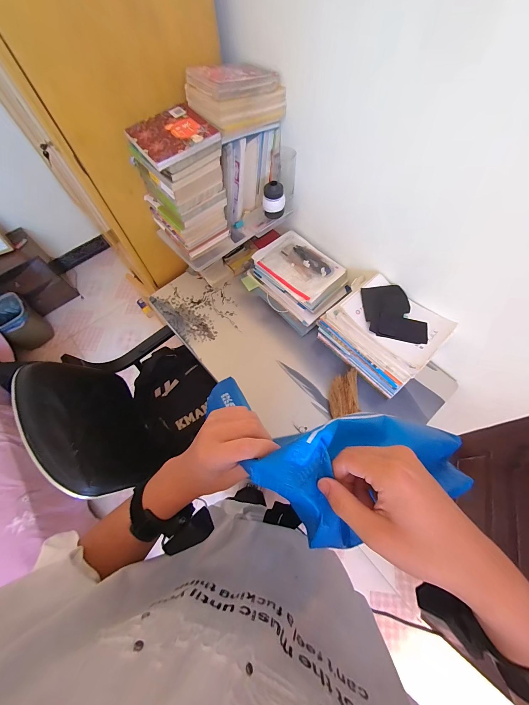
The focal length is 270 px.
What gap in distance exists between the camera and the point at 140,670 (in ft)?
0.63

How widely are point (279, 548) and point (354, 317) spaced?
0.56 metres

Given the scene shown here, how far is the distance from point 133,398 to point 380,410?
0.90 m

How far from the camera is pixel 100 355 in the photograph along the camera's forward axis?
1.80 m

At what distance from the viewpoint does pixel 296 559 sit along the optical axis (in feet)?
1.34

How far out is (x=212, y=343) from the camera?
936mm

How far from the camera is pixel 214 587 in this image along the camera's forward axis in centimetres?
29.8

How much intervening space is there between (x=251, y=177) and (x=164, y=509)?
87.2cm

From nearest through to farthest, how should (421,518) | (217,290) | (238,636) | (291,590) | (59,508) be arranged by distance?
(421,518) < (238,636) < (291,590) < (217,290) < (59,508)

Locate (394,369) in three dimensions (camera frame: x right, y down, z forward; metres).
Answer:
(0.347, 0.045, 0.720)

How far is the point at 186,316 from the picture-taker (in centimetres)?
98.4

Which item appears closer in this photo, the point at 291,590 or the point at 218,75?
the point at 291,590

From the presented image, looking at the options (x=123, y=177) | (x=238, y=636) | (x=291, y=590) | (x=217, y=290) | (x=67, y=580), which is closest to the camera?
(x=238, y=636)

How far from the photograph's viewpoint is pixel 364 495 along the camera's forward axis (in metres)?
0.25

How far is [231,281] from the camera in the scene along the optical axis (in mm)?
1026

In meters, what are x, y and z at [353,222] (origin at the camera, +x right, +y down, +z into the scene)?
(0.284, -0.415, 0.864)

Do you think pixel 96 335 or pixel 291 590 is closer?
pixel 291 590

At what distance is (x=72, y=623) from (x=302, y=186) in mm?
1008

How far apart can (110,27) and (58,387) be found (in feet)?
2.73

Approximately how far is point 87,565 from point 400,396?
799mm

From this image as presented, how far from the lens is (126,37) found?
22.73 inches

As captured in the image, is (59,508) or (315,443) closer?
(315,443)

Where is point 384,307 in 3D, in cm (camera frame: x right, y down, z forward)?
(32.9, -12.2, 74.1)
